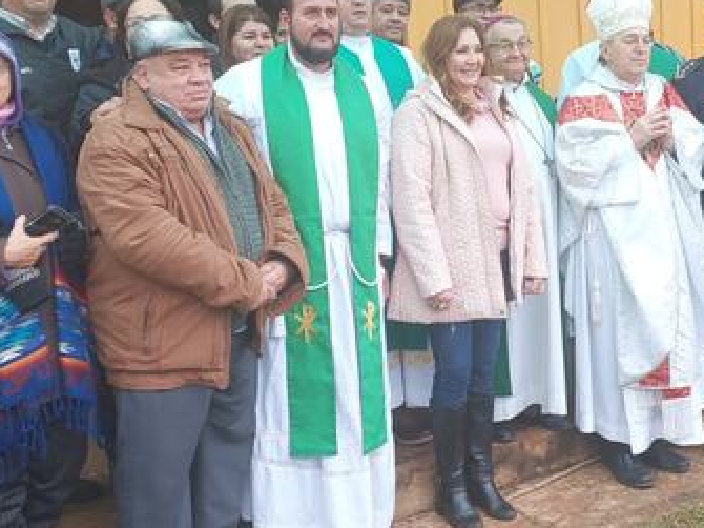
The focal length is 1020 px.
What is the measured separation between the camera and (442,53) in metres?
3.63

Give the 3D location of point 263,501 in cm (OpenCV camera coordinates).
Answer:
(-28, 79, 351)

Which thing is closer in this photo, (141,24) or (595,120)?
(141,24)

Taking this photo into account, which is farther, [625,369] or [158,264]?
[625,369]

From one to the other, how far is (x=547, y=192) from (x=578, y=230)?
0.67ft

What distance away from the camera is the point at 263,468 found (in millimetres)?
3488

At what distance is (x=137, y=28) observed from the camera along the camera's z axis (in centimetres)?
300

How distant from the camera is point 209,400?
3.12m

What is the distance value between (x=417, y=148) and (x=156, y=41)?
103 centimetres

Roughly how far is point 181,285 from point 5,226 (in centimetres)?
49

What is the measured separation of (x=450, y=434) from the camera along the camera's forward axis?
150 inches

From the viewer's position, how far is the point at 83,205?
9.69 ft

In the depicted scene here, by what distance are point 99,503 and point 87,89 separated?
5.15 feet

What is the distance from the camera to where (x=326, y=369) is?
3.44 metres

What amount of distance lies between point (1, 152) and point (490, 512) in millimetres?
2192

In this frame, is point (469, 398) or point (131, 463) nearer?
point (131, 463)

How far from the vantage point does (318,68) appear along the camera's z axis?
344 centimetres

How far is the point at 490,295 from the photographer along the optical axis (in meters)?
3.60

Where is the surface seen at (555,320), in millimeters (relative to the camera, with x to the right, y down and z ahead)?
(854, 239, 4204)

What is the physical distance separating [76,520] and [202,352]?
1258mm

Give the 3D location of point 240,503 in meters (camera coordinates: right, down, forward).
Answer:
(-0.34, 0.76, 3.39)
